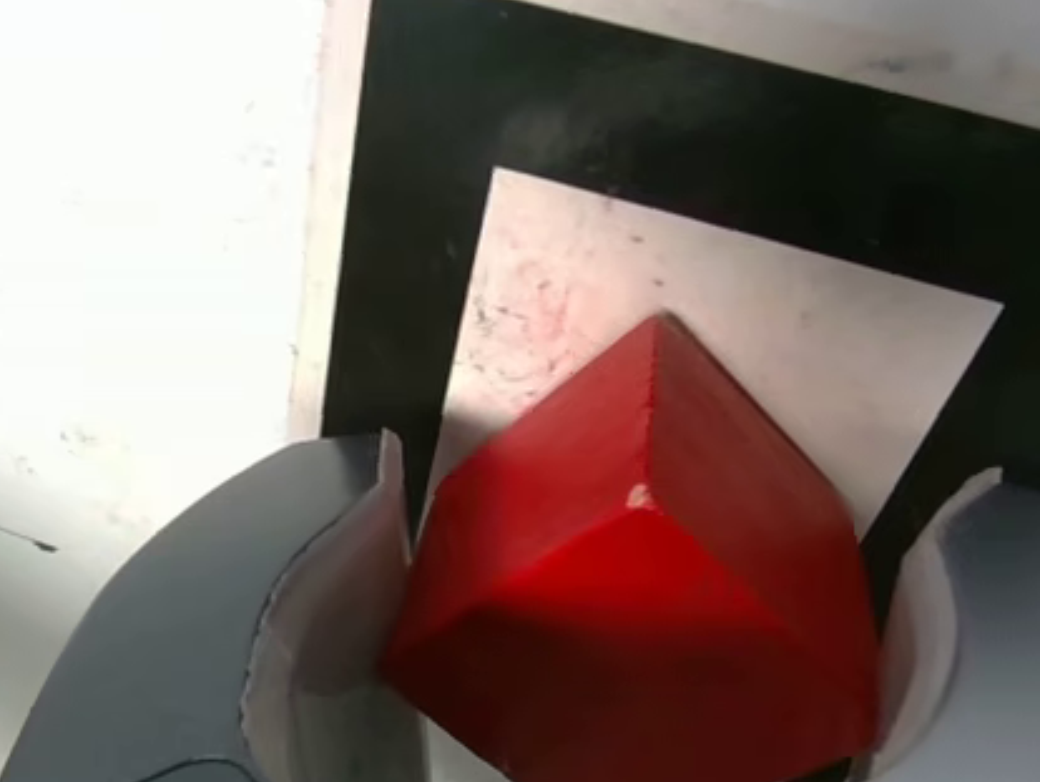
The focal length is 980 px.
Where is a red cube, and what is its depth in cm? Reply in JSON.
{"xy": [631, 624], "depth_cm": 10.1}
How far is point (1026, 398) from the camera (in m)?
0.117
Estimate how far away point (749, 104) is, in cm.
10.7
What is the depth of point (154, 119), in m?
0.129
